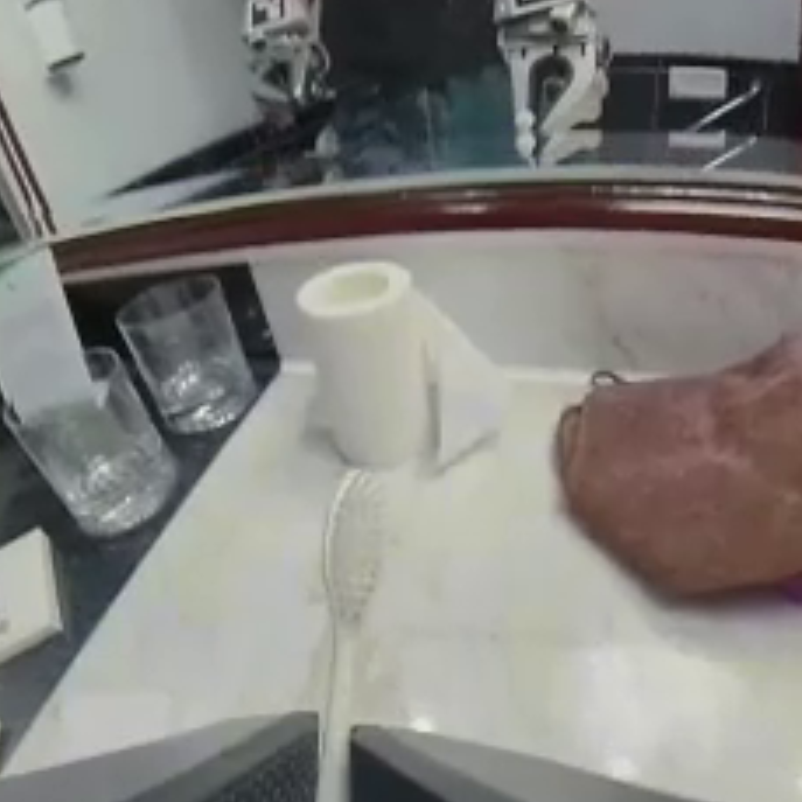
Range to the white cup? 27.2cm.
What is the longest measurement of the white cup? 11.7cm.
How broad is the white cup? 5.7cm.
